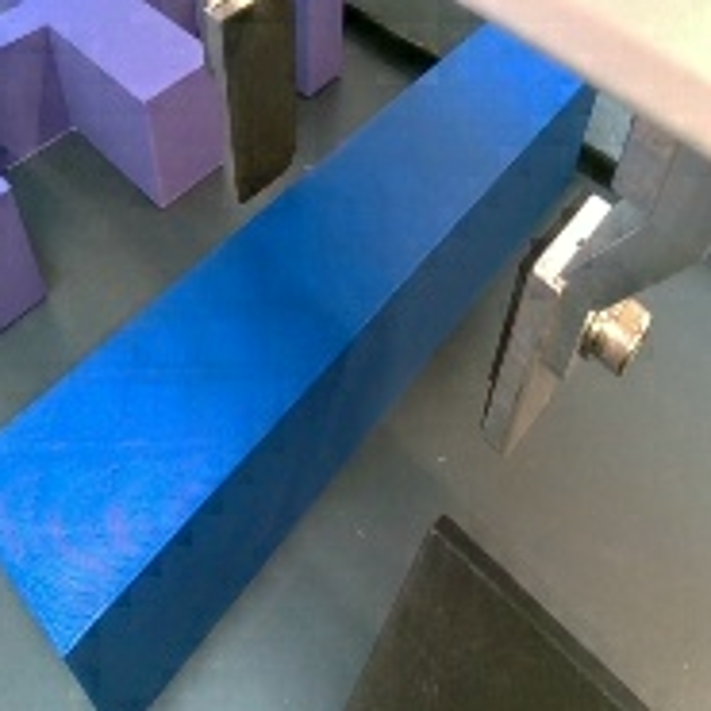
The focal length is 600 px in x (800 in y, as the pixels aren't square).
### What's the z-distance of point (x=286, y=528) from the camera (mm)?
Approx. 141 millimeters.

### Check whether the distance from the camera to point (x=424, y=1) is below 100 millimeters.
No.

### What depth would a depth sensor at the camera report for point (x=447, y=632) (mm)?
Approx. 104 millimeters.

